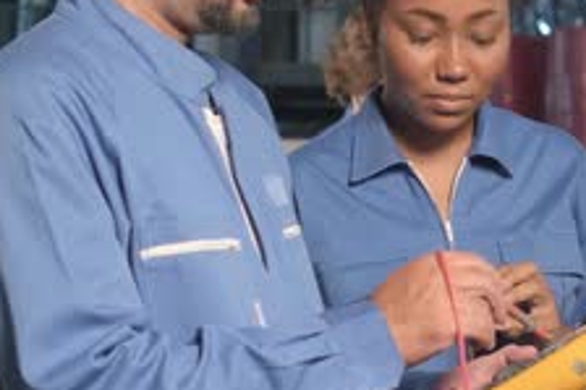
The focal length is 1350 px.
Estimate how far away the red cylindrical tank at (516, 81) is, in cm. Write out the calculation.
Edge pixels: (528, 34), (518, 113)
Physical span ~ 32.4 cm
Apparent span = sqrt((528 - 518)**2 + (113 - 34)**2) = 80 px
Distance from the camera = focal length * physical span / apparent span = 1350 * 32.4 / 80 = 546.8 cm
